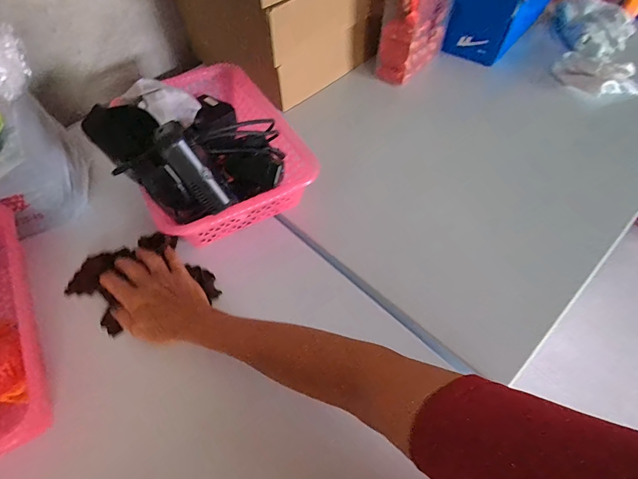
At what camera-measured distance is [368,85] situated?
0.706 meters

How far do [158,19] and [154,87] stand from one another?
0.982 feet

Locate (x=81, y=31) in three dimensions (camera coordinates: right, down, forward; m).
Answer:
(-0.396, -0.340, 0.608)

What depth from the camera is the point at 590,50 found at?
750mm

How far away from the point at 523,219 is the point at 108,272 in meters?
1.137

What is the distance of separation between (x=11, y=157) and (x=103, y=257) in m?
0.149

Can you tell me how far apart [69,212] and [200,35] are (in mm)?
407

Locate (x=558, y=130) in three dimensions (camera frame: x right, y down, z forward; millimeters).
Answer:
(488, -219, 832)

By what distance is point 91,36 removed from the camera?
623mm

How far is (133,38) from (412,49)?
0.496 metres

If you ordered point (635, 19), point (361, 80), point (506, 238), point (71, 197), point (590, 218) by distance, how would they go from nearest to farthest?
1. point (71, 197)
2. point (361, 80)
3. point (635, 19)
4. point (590, 218)
5. point (506, 238)

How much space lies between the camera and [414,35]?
0.658m

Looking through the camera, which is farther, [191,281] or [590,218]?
[590,218]

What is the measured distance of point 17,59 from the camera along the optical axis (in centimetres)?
37.9

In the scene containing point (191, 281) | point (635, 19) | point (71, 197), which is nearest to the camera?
point (191, 281)

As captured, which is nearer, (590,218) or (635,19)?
(635,19)

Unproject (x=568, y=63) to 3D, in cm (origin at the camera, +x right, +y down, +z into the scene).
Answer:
(44.9, -31.4, 74.6)

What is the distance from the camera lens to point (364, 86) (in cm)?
70.4

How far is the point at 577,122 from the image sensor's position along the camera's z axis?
0.795m

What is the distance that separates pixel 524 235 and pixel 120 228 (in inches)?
44.70

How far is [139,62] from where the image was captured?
0.701m

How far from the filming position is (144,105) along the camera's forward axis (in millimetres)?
485

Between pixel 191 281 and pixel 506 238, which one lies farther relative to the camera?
pixel 506 238
